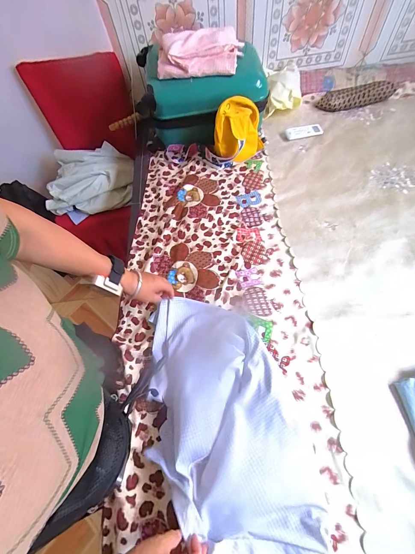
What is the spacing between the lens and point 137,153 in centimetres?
114.2

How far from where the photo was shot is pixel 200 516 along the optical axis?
1.334ft

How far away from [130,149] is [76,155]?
0.786 ft

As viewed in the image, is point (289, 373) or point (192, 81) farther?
point (192, 81)

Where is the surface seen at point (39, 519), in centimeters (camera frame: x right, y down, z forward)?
(-14.0, 20.1, 20.6)

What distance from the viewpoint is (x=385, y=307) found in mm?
595

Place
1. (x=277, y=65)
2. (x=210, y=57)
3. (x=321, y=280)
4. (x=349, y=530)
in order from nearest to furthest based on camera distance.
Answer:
(x=349, y=530)
(x=321, y=280)
(x=210, y=57)
(x=277, y=65)

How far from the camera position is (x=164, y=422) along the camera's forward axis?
0.533 metres

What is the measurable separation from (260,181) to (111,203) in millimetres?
637

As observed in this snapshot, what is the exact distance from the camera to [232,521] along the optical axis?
41.2 centimetres

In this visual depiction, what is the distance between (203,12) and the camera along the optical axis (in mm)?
890

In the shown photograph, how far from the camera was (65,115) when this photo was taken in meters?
1.083

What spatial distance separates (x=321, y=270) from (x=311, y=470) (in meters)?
0.435

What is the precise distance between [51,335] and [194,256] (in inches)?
18.93

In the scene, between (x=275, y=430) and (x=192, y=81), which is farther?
(x=192, y=81)

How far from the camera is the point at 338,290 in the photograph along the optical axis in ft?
2.038

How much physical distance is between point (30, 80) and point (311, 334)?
140.7 centimetres

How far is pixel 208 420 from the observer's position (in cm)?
48.6

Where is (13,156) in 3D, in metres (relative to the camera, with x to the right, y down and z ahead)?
(-0.913, -0.570, 1.167)

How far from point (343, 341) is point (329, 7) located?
118.6 centimetres

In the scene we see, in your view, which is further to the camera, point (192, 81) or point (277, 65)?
point (277, 65)

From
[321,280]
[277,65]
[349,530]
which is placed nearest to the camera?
[349,530]

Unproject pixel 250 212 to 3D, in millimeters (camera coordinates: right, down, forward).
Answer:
(133, -202, 772)
